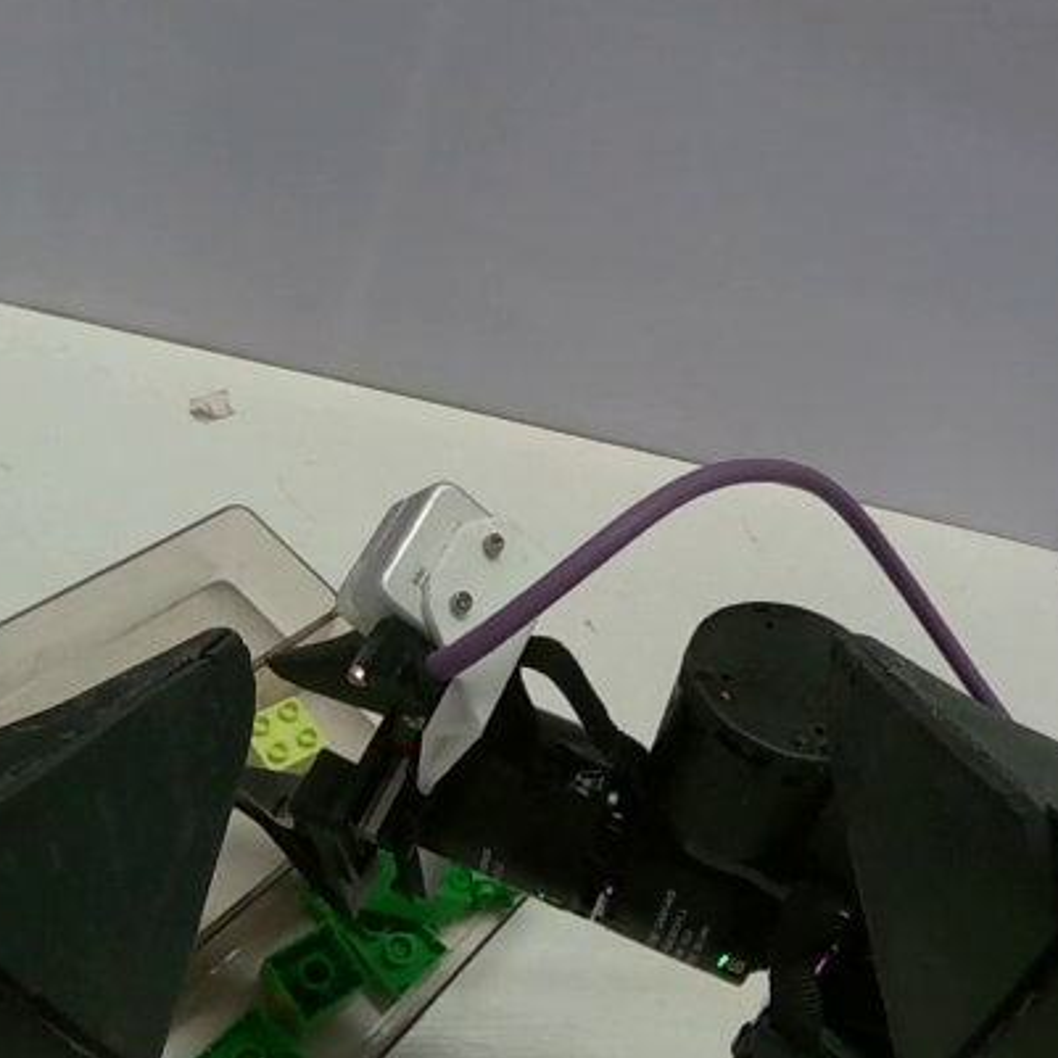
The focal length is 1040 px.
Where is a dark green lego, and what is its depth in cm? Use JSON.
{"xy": [312, 977], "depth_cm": 42.9}
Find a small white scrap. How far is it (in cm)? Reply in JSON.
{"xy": [212, 404], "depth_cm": 63.5}
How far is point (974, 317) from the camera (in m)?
0.705
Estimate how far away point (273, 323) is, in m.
0.655
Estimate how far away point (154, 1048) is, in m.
0.116
